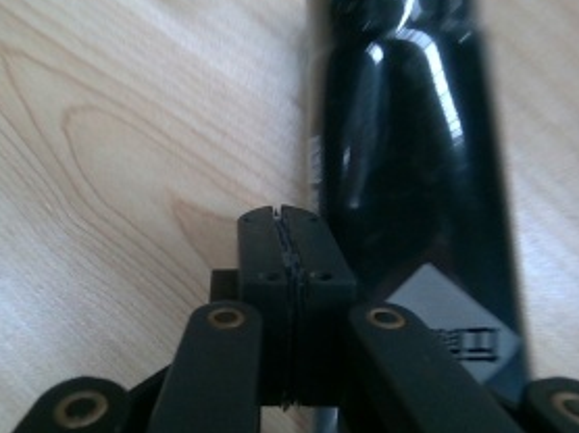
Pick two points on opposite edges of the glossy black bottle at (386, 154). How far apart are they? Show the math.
True span: about 3.9 cm
Edge pixels: (314, 163), (493, 141)
Apparent span = sqrt((493 - 314)^2 + (163 - 141)^2) = 180 px
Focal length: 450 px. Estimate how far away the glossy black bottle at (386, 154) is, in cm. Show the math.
Depth = focal length * true span / apparent span = 450 * 3.9 / 180 = 9.8 cm
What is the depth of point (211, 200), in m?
0.129
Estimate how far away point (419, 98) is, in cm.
9.7
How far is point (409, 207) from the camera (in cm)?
9.9
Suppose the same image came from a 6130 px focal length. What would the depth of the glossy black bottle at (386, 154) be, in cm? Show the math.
Depth = focal length * true span / apparent span = 6130 * 3.9 / 180 = 132.8 cm
